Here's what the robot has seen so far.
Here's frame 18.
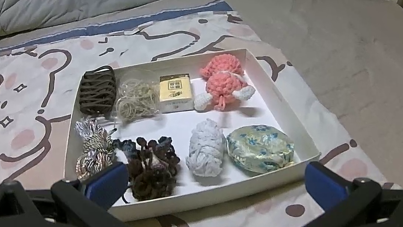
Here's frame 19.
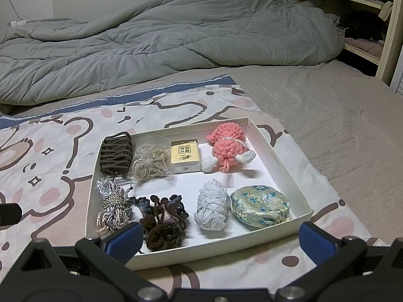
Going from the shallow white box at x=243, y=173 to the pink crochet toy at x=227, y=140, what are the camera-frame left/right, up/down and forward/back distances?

left 30 mm, up 62 mm, back 7 mm

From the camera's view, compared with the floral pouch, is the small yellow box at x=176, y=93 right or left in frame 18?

left

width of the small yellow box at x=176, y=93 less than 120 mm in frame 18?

yes

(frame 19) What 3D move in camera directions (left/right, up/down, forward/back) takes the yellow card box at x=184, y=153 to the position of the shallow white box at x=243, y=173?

right 111 mm, down 38 mm, back 1 mm

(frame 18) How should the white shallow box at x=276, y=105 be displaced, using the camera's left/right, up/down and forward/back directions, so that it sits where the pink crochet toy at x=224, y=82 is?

left 83 mm, up 37 mm, forward 2 mm

